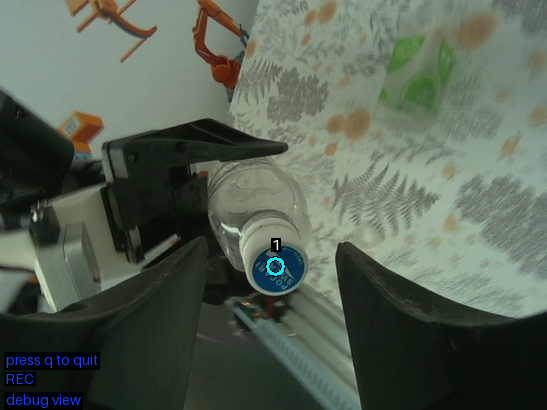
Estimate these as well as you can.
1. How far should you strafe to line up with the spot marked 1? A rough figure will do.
2mm right
